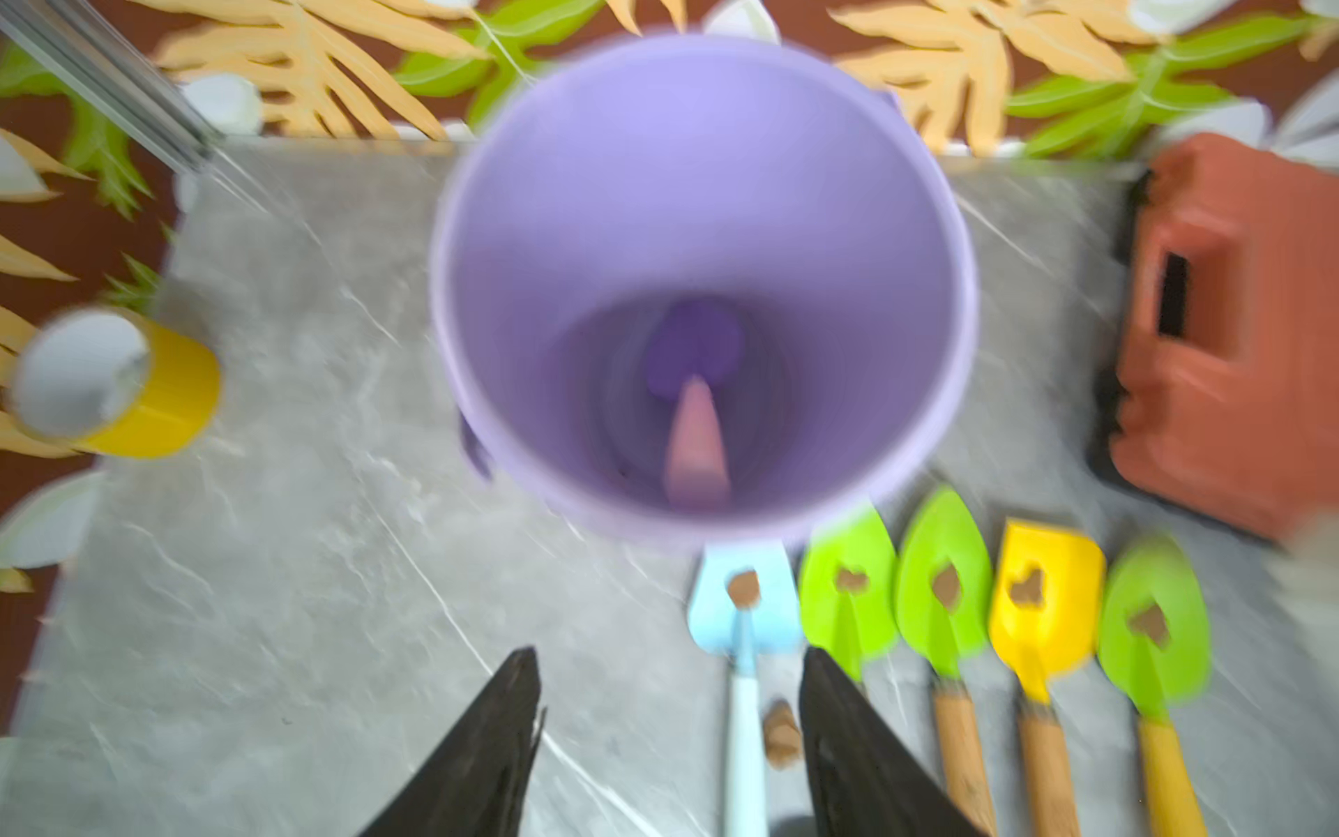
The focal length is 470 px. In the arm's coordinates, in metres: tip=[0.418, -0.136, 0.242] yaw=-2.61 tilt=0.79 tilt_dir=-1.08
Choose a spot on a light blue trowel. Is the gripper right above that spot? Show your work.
Light blue trowel: at (743, 615)
Spot straight below the gripper: (652, 610)
Offset right in the picture ≈ 0.061 m
Offset up in the picture ≈ -0.003 m
Picture right, in the arm's axes = (cos(yaw), sin(yaw)) = (cos(-2.61), sin(-2.61)) = (-0.862, -0.507)
Picture up, in the arm's axes = (-sin(yaw), cos(yaw)) = (0.507, -0.862)
Move = offset right × picture right + offset up × picture up = 0.061 × (-0.862, -0.507) + (-0.003) × (0.507, -0.862) = (-0.054, -0.028) m
Target = tip + move = (0.418, -0.136) + (-0.054, -0.028) = (0.364, -0.164) m
Distance to move = √((-0.054)² + (-0.028)²) = 0.061 m
Lined up (within 0.02 m)? 0.061 ≥ 0.02, so no
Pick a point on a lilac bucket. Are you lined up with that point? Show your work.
Lilac bucket: at (869, 291)
Spot straight below the gripper: (652, 610)
Offset right in the picture ≈ 0.101 m
Offset up in the picture ≈ 0.139 m
Picture right, in the arm's axes = (cos(yaw), sin(yaw)) = (cos(-2.61), sin(-2.61)) = (-0.862, -0.507)
Picture up, in the arm's axes = (-sin(yaw), cos(yaw)) = (0.507, -0.862)
Move = offset right × picture right + offset up × picture up = 0.101 × (-0.862, -0.507) + 0.139 × (0.507, -0.862) = (-0.017, -0.171) m
Target = tip + move = (0.418, -0.136) + (-0.017, -0.171) = (0.401, -0.307) m
Distance to move = √((-0.017)² + (-0.171)²) = 0.172 m
Lined up (within 0.02 m)? 0.172 ≥ 0.02, so no
